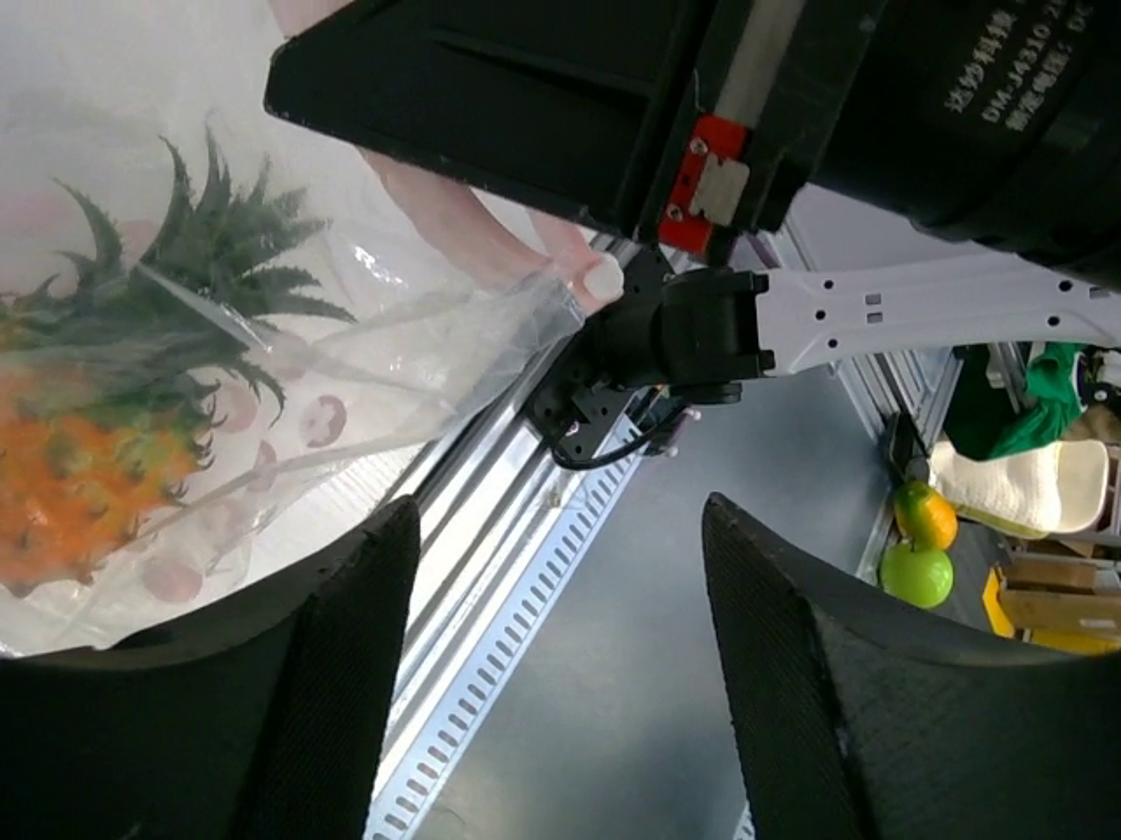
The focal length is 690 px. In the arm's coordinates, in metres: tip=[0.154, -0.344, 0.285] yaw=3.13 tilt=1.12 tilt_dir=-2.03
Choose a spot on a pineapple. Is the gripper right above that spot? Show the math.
Pineapple: at (105, 438)
Spot straight below the gripper: (213, 477)
Gap right in the picture ≈ -0.048 m
Gap up in the picture ≈ 0.019 m
Picture right, in the arm's axes = (cos(yaw), sin(yaw)) = (cos(3.13), sin(3.13)) = (-1.000, 0.012)
Picture up, in the arm's axes = (-sin(yaw), cos(yaw)) = (-0.012, -1.000)
Move = gap right × picture right + gap up × picture up = -0.048 × (-1.000, 0.012) + 0.019 × (-0.012, -1.000) = (0.048, -0.020) m
Goal = tip + move = (0.154, -0.344) + (0.048, -0.020) = (0.202, -0.364) m
Length of the move = √(0.048² + (-0.020)²) = 0.052 m
Lined up (within 0.02 m)? 0.052 ≥ 0.02, so no
